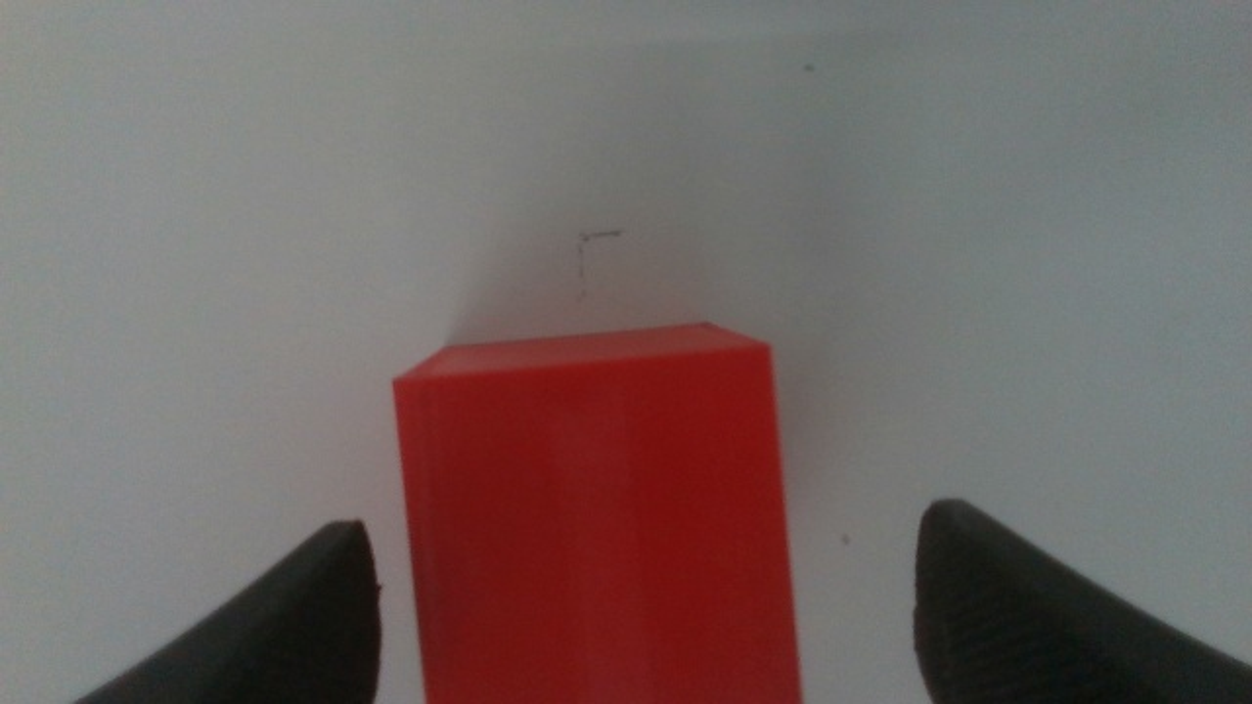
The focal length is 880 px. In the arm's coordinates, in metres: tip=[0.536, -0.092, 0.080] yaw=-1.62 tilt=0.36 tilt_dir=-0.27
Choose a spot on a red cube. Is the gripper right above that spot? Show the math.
Red cube: at (591, 513)
Spot straight below the gripper: (663, 569)
Gap right in the image ≈ -0.009 m
Gap up in the image ≈ 0.009 m
Image right, in the arm's axes = (cos(yaw), sin(yaw)) = (cos(-1.62), sin(-1.62)) = (-0.049, -0.999)
Image up, in the arm's axes = (-sin(yaw), cos(yaw)) = (0.999, -0.049)
Move = gap right × image right + gap up × image up = -0.009 × (-0.049, -0.999) + 0.009 × (0.999, -0.049) = (0.009, 0.009) m
Target = tip + move = (0.536, -0.092) + (0.009, 0.009) = (0.545, -0.083) m
Distance to move = √(0.009² + 0.009²) = 0.013 m
Lined up (within 0.02 m)? 0.013 < 0.02, so yes
